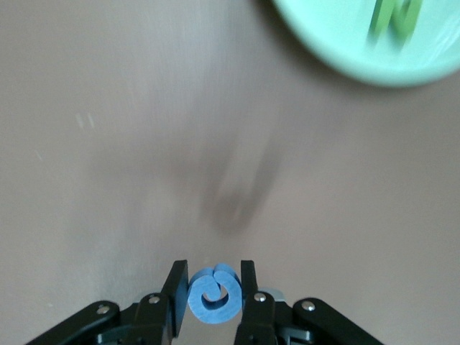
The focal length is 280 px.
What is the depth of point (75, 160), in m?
0.189
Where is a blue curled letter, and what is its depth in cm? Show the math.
Position in the image: (210, 309)
Edge pixels: (206, 267), (223, 321)
Span in the image = sqrt((223 - 206)^2 + (321 - 267)^2) = 57 px
True span: about 2.9 cm
Distance = focal length * true span / span in the image = 280 * 2.9 / 57 = 14.2 cm
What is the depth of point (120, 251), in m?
0.205
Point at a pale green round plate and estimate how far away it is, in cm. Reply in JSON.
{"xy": [382, 42], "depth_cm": 19.7}
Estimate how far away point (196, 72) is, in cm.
19.0
